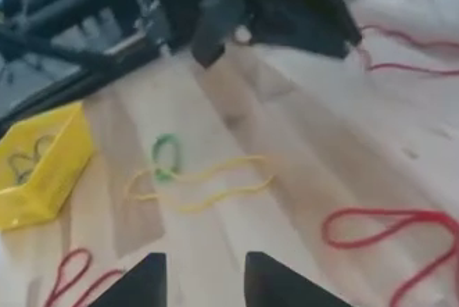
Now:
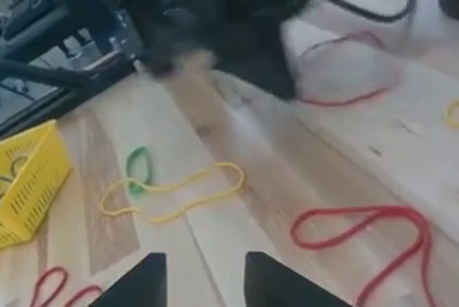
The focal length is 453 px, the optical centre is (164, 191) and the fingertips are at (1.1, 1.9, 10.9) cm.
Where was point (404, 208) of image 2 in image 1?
[439, 213]
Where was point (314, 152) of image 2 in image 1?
[346, 150]
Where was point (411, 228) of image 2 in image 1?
[445, 234]
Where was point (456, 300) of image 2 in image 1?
out of view
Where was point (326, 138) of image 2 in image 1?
[359, 136]
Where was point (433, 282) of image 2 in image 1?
out of view
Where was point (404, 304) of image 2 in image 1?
out of view
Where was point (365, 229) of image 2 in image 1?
[398, 232]
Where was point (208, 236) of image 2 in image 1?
[236, 228]
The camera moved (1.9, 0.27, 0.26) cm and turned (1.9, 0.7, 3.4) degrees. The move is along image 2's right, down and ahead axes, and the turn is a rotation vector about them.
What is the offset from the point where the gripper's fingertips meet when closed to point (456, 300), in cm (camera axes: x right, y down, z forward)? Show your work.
Match in image 1: out of view, so can't triangulate
Depth by eye ~ 20.9 cm
Right of the camera = (x - centre x) * depth / focal length = (456 - 164) * 20.9 / 453 = 13.5 cm
Down from the camera = (y - centre y) * depth / focal length = (300 - 191) * 20.9 / 453 = 5.0 cm
Offset = (right, down, depth) - fingertips = (13.5, 5.0, 20.9) - (1.1, 1.9, 10.9) = (12.4, 3.1, 10.0) cm
Between the fingers? no
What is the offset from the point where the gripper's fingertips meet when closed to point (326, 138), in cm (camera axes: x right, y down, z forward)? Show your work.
Match in image 1: (359, 136)
Lens distortion: small
Corrected for the turn = (359, 136) rotated by (-1.9, -0.7, -3.4) degrees = (349, 140)
Parallax in x = 349 - 326 = 23 px
Pixels from centre = 349 - 164 = 185 px
Depth = (focal length * move right - pixels from centre * move ahead) / parallax = (453 * 1.9 - 185 * 0.26) / 23 = (860.7 - 48.1) / 23 = 812.6 / 23 = 35.3 cm
Right of the camera = (x - centre x) * depth / focal length = (326 - 164) * 35.3 / 453 = 12.6 cm
Down from the camera = (y - centre y) * depth / focal length = (138 - 191) * 35.3 / 453 = -4.1 cm
Offset = (right, down, depth) - fingertips = (12.6, -4.1, 35.3) - (1.1, 1.9, 10.9) = (11.5, -6.0, 24.4) cm
Between the fingers? no
